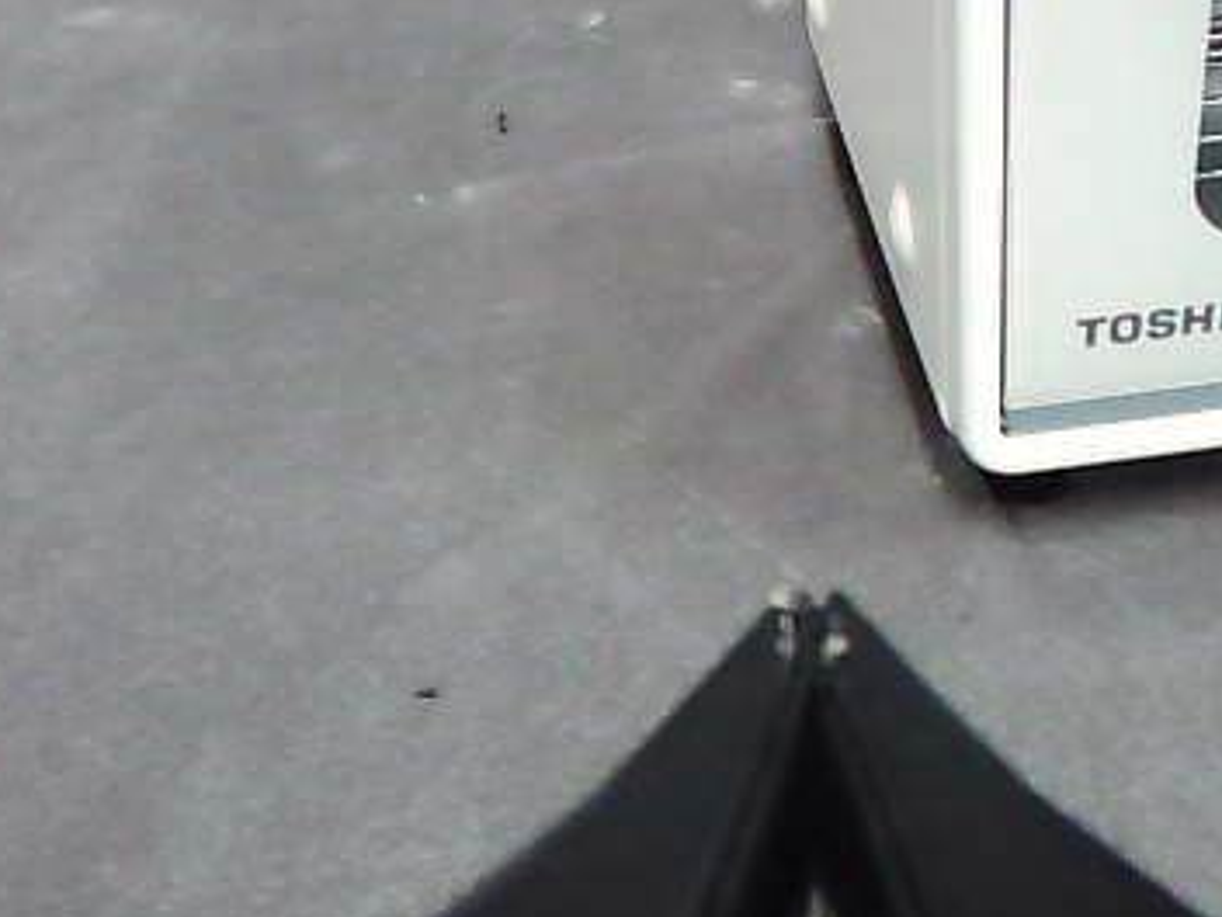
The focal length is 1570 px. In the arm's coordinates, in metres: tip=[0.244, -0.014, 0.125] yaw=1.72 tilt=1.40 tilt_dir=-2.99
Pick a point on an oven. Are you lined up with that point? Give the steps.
Oven: pixel (1133, 189)
Where the gripper would land, going straight down: below the image
Error right in the image ≈ 0.049 m
Error up in the image ≈ 0.133 m
Image right, in the arm's axes = (cos(yaw), sin(yaw)) = (cos(1.72), sin(1.72)) = (-0.149, 0.989)
Image up, in the arm's axes = (-sin(yaw), cos(yaw)) = (-0.989, -0.149)
Move = error right × image right + error up × image up = 0.049 × (-0.149, 0.989) + 0.133 × (-0.989, -0.149) = (-0.139, 0.029) m
New position = tip + move = (0.244, -0.014) + (-0.139, 0.029) = (0.105, 0.015) m
Distance to move = √((-0.139)² + 0.029²) = 0.142 m
Lined up (within 0.02 m)? 0.142 ≥ 0.02, so no
